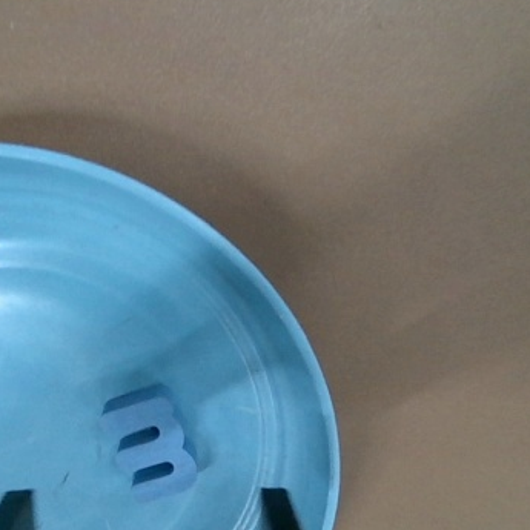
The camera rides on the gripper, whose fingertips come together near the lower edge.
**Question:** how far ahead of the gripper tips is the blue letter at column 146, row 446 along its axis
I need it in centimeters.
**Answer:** 3.0

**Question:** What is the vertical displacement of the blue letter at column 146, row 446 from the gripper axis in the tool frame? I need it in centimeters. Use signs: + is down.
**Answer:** -0.9

